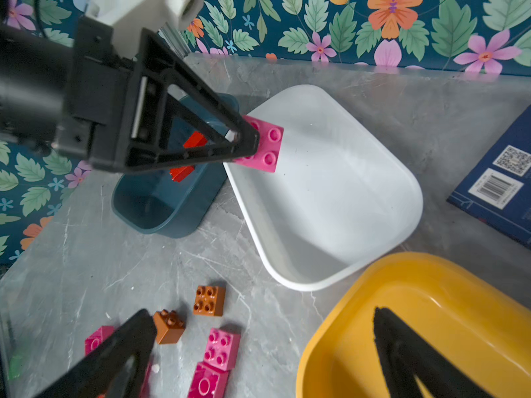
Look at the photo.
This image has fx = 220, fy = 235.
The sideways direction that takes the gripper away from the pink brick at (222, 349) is right.
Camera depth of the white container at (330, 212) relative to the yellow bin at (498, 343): farther.
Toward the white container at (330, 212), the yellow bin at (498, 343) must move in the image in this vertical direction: up.
